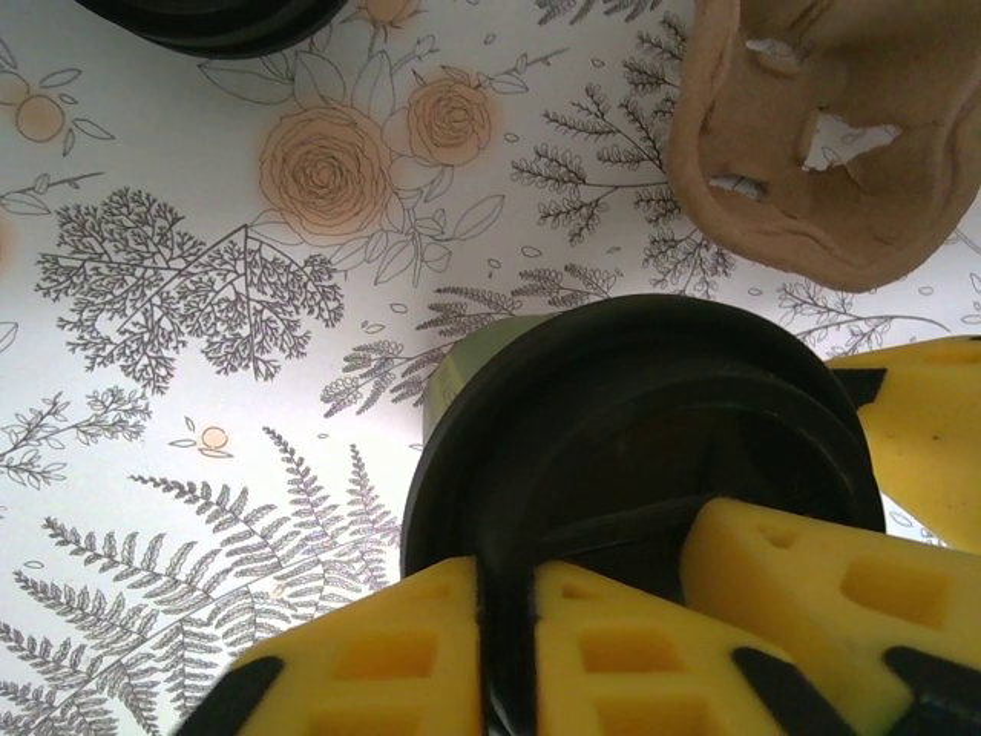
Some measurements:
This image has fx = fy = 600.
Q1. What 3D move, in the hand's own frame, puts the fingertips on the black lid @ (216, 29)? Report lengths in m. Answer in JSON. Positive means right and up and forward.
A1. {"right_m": -0.068, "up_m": 0.083, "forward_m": 0.091}

